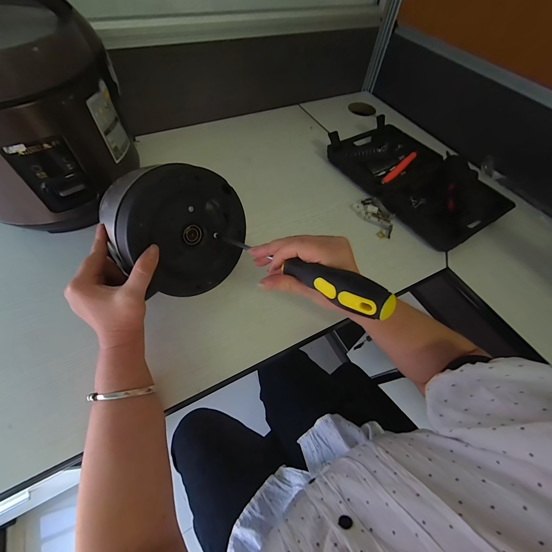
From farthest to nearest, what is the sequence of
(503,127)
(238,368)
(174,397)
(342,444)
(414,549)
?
(503,127), (342,444), (238,368), (174,397), (414,549)

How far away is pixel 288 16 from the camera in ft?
2.56

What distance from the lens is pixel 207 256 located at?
1.095ft

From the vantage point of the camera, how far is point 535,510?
166mm

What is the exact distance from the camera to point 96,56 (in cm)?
36.6

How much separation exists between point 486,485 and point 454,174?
512 mm

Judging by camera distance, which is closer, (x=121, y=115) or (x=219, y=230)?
(x=219, y=230)

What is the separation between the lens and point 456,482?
0.674ft

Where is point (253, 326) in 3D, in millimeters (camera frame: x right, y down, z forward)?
(-33, 73, 380)

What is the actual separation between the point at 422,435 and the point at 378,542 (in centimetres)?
10.6

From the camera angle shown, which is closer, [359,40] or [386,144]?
[386,144]

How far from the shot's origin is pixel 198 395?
32.5 centimetres

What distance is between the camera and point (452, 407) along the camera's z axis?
262 millimetres

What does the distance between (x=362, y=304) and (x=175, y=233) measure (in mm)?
217

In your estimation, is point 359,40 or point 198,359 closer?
point 198,359

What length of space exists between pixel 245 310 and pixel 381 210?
1.081 feet

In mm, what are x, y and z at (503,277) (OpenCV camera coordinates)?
(416, 3, 479)

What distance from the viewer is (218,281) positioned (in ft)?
1.15

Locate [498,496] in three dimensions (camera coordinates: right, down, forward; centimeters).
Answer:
(15.6, 15.5, 18.4)

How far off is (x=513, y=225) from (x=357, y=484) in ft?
1.74

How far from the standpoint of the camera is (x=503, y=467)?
19.8cm

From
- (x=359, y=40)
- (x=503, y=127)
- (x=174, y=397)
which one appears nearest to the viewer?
(x=174, y=397)

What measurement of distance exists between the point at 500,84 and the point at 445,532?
70.8 cm
